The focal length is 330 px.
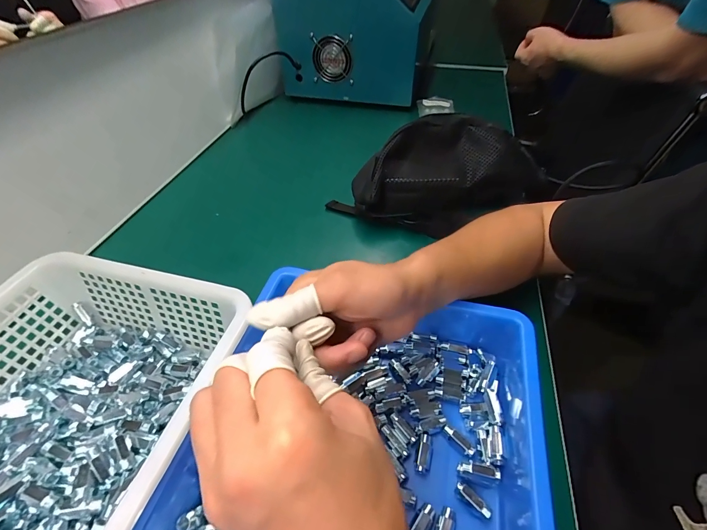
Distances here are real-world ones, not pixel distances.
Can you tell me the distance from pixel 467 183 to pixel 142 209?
540 mm

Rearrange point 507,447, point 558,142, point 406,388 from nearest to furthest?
point 507,447, point 406,388, point 558,142

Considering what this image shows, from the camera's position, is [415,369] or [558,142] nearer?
[415,369]

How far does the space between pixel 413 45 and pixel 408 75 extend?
0.236ft

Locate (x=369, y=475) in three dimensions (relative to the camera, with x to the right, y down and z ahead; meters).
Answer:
(0.006, 0.084, 0.133)

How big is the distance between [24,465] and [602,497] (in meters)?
0.51

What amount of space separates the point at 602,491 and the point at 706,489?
11.2 cm

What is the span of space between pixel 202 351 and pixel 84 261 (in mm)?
140

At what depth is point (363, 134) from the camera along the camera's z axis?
796 mm

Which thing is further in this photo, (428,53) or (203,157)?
(428,53)

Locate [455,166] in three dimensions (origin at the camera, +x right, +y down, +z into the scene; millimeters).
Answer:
(140, -135, 453)

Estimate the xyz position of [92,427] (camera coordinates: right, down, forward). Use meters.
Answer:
(-0.208, 0.130, 0.264)

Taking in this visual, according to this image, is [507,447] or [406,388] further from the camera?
[406,388]

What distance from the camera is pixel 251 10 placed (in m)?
0.65

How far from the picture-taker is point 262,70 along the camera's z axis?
688mm

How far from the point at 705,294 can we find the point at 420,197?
0.989ft

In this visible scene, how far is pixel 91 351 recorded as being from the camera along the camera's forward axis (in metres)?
0.31

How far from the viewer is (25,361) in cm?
30.7

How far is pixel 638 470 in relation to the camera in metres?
0.30

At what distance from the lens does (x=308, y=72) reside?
714 millimetres

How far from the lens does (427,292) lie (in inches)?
9.54

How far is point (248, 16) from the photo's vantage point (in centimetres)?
65.5

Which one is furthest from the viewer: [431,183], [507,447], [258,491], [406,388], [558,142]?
[558,142]
